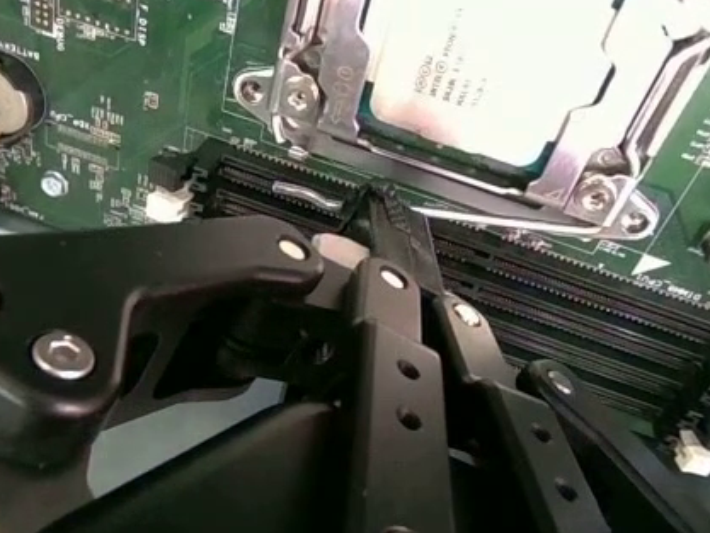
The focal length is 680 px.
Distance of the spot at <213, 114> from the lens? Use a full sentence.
The spot at <213, 114> has a depth from the camera of 6.6 inches.
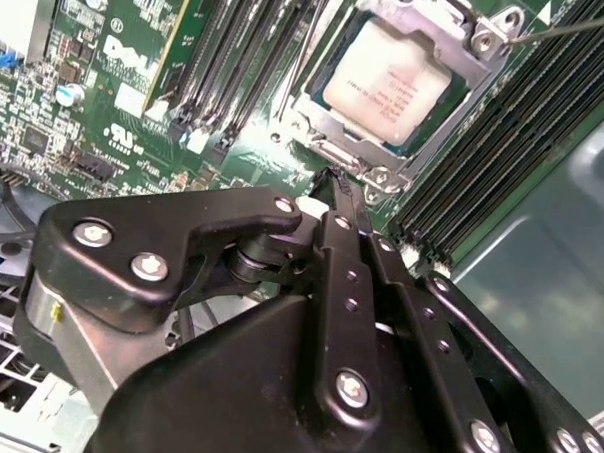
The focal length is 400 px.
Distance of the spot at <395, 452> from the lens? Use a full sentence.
The spot at <395, 452> has a depth from the camera of 2.6 inches.
